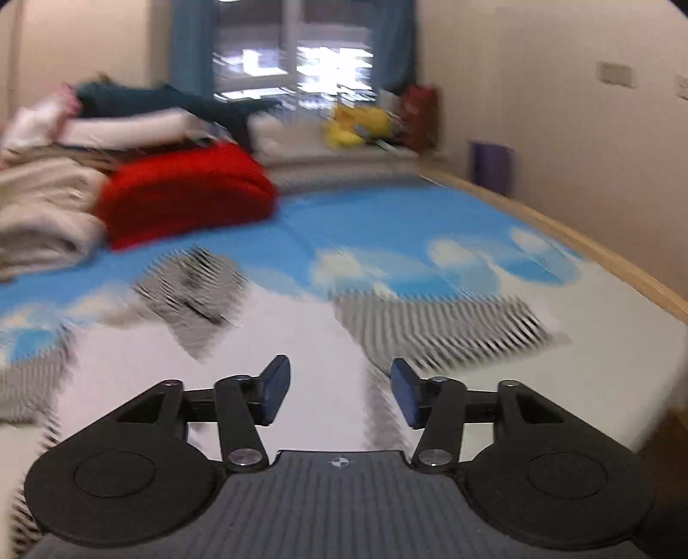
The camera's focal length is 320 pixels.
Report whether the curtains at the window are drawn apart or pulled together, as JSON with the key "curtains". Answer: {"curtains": "drawn apart"}
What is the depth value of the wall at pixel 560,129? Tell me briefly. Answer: The wall at pixel 560,129 sits about 98.4 centimetres away.
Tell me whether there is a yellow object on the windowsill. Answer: Yes, there is a yellow object on the windowsill.
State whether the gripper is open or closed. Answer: The gripper is open.
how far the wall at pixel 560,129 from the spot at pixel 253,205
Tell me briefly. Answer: Around 124.7 centimetres.
